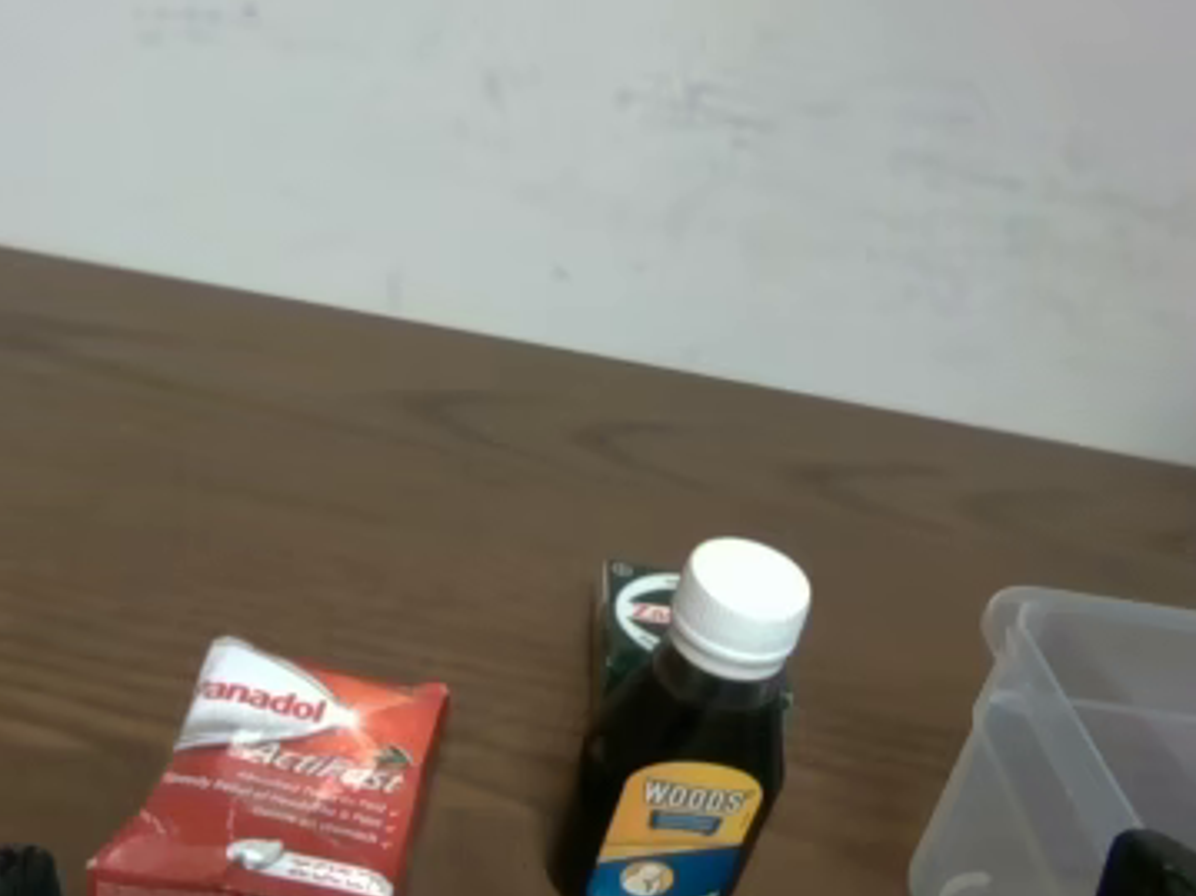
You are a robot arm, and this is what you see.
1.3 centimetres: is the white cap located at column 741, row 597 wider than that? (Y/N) Y
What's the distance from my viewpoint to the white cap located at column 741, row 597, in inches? 9.7 inches from the camera.
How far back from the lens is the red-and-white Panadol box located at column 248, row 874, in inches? Roughly 9.7 inches.
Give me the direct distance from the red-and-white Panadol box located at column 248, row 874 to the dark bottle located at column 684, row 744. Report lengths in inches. Close to 4.1 inches.
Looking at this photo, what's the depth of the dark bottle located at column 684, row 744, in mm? Somewhere near 258 millimetres.
